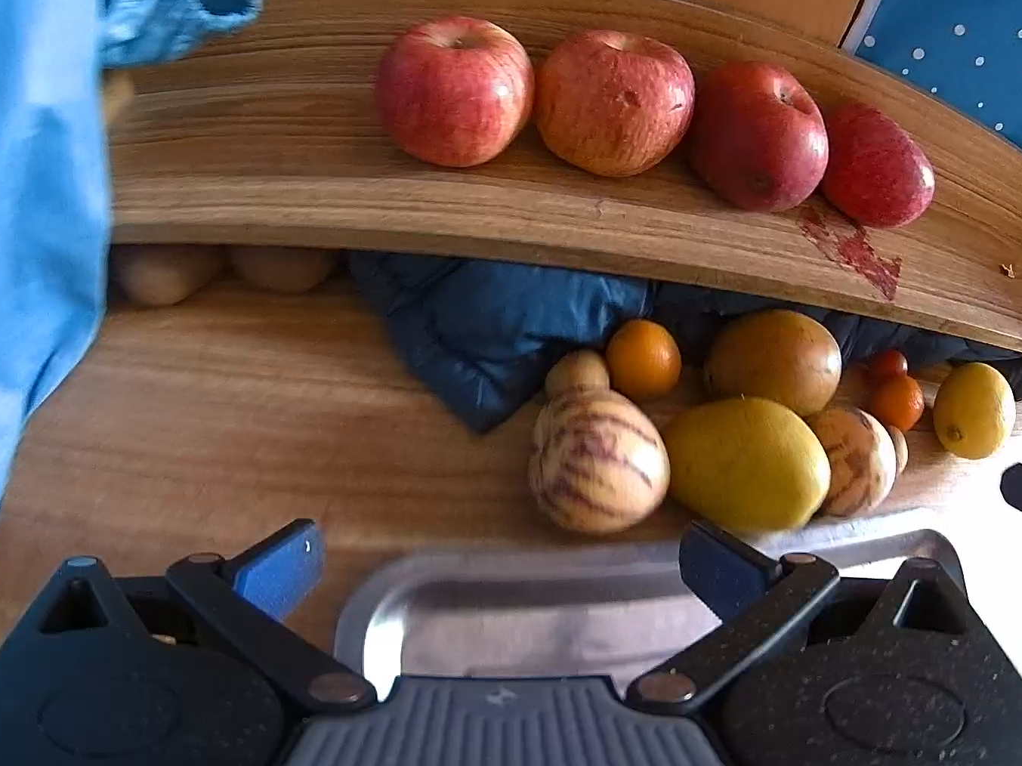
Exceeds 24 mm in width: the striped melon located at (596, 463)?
yes
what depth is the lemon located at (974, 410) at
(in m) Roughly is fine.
0.23
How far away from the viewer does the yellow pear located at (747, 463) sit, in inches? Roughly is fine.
8
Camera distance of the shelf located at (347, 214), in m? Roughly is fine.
0.20
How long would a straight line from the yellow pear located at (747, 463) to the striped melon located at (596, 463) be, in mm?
61
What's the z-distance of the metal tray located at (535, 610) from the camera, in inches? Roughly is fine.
8
